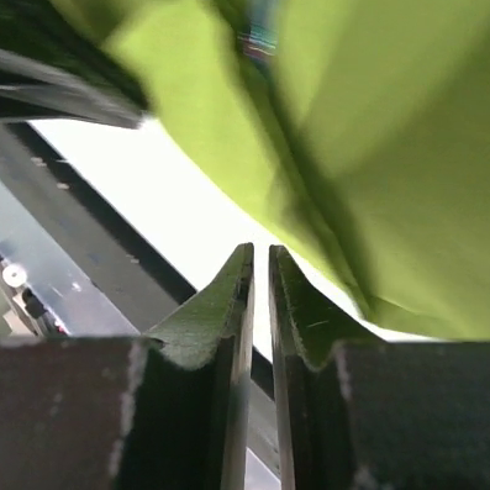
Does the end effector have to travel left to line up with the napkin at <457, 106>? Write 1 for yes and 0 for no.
0

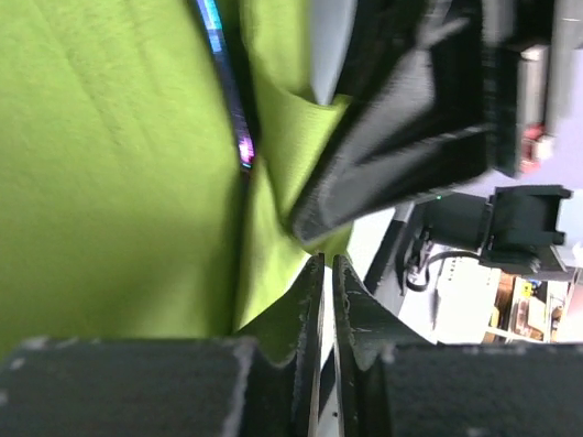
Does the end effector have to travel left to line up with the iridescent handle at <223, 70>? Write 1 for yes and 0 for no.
1

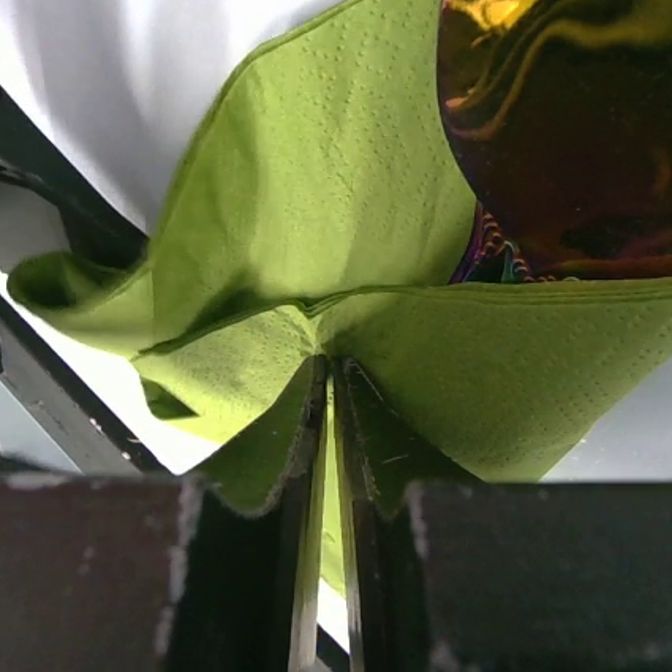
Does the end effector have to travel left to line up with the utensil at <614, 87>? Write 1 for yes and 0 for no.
0

